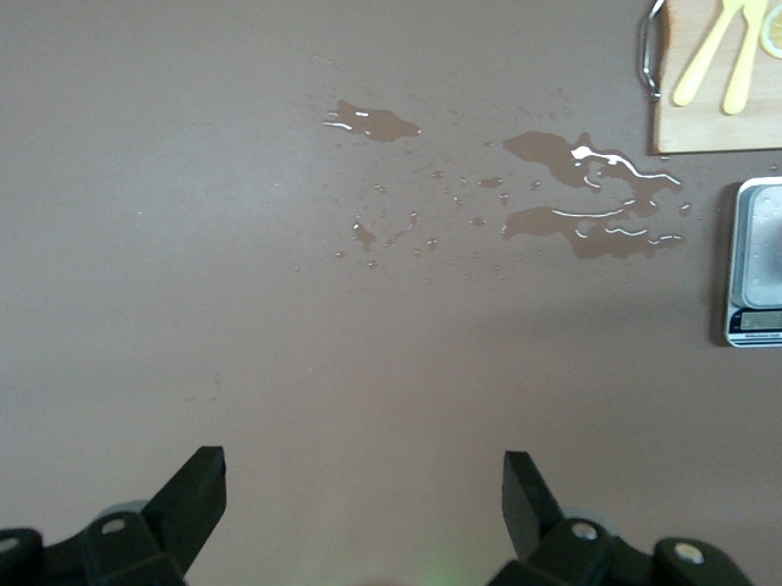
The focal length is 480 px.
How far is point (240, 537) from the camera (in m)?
0.675
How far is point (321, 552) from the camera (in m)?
0.675
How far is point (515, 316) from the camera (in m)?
0.605
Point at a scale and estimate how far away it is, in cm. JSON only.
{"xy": [753, 318], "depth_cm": 57.0}
